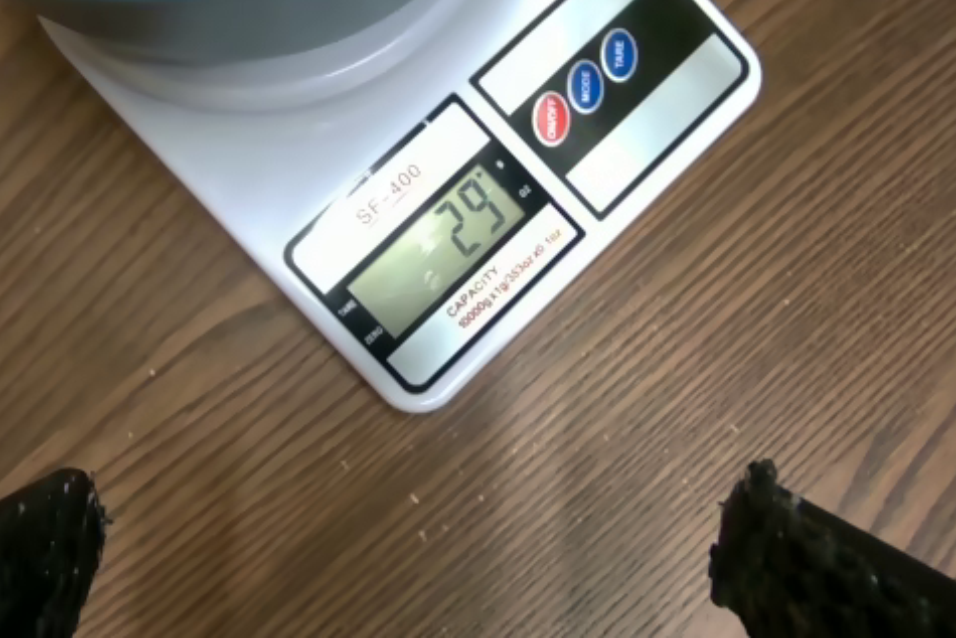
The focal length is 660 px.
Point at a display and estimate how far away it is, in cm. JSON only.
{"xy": [455, 232], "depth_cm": 18.4}
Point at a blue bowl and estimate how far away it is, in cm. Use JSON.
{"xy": [268, 13], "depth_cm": 12.2}
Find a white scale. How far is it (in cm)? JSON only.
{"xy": [425, 162], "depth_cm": 18.4}
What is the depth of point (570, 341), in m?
0.20
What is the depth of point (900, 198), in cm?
20.5
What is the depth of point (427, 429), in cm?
19.4
